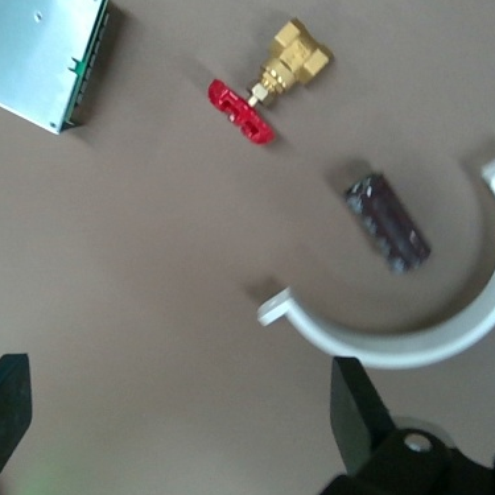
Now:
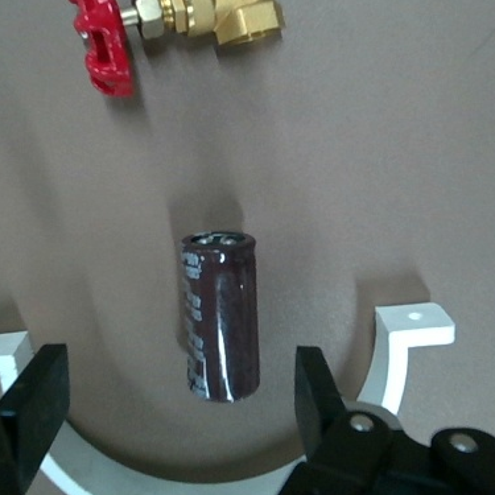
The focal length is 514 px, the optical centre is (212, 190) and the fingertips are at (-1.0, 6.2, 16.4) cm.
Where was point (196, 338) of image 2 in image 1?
[379, 242]
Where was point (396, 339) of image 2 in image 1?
out of view
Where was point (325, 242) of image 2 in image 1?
[426, 149]
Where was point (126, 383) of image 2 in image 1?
[356, 288]
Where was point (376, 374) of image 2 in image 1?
out of view
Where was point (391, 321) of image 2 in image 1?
[491, 173]
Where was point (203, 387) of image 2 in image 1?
[397, 268]
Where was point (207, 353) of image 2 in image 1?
[390, 247]
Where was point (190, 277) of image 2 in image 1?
[358, 212]
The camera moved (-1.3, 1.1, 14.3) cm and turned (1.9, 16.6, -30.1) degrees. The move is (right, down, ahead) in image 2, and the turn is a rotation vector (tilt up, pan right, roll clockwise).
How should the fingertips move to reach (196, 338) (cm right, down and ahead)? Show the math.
Match in image 1: (379, 242)
Lens distortion: small
With the camera's turn undone = (379, 242) rotated by (-1.9, -16.6, 30.1) degrees = (181, 293)
Parallax in y = 293 - 338 = -45 px
Pixels from centre = 293 - 190 = 103 px
Depth = (focal length * move down - pixels from centre * move ahead) / parallax = (514 * 1.1 - 103 * 14.3) / (-45) = (565.4 - 1472.9) / (-45) = -907.5 / (-45) = 20.2 cm
Right of the camera = (x - centre x) * depth / focal length = (196 - 212) * 20.2 / 514 = -0.6 cm
Down from the camera = (y - centre y) * depth / focal length = (338 - 190) * 20.2 / 514 = 5.8 cm
Offset = (right, down, depth) - fingertips = (-0.6, 5.8, 20.2) - (-1.0, 6.2, 16.4) = (0.4, -0.4, 3.8) cm
Is that point where the fingertips would close? no
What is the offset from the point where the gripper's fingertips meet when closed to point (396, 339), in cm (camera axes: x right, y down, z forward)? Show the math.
Match in image 1: out of view, so can't triangulate
Depth by eye ~ 19.4 cm
Right of the camera = (x - centre x) * depth / focal length = (396 - 212) * 19.4 / 514 = 6.9 cm
Down from the camera = (y - centre y) * depth / focal length = (339 - 190) * 19.4 / 514 = 5.6 cm
Offset = (right, down, depth) - fingertips = (6.9, 5.6, 19.4) - (-1.0, 6.2, 16.4) = (7.9, -0.6, 3.0) cm
Is that point where the fingertips would close? no
